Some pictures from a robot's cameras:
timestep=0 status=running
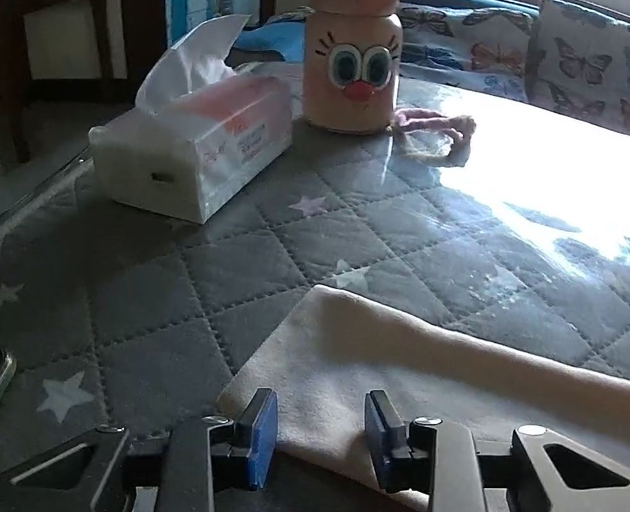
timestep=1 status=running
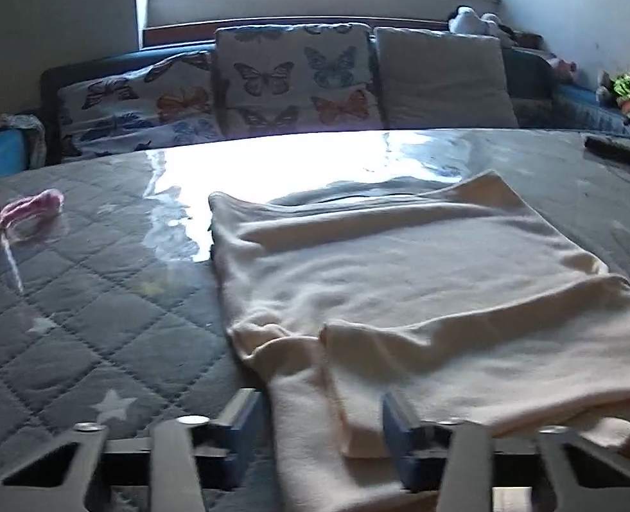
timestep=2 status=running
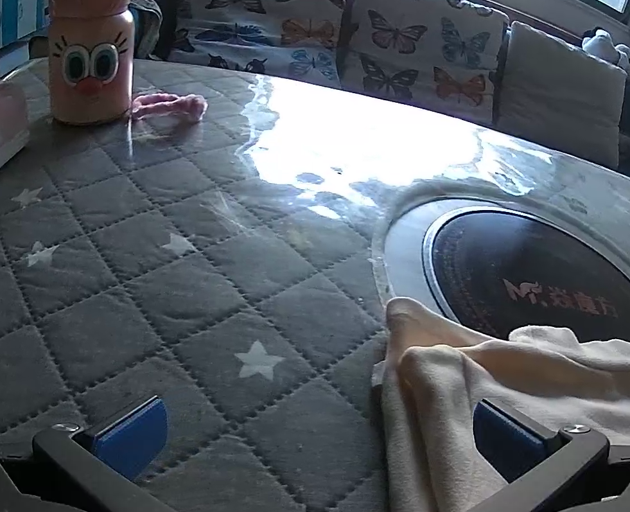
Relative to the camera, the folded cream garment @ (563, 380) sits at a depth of 23.7 cm.
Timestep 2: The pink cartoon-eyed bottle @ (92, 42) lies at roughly 34.4 cm from the camera.
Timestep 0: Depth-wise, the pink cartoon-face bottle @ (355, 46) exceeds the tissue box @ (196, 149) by 9.8 cm.
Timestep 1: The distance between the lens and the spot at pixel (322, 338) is 22.6 cm.
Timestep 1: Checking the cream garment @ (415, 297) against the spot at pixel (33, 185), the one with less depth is the cream garment @ (415, 297).
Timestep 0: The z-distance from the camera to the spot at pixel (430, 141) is 39.7 cm.
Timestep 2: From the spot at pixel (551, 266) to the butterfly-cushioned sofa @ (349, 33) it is 154.0 cm.
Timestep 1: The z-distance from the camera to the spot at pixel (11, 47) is 158.8 cm.
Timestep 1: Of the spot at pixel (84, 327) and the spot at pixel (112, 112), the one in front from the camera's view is the spot at pixel (84, 327).
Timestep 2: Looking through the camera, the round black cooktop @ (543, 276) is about 35.2 cm away.
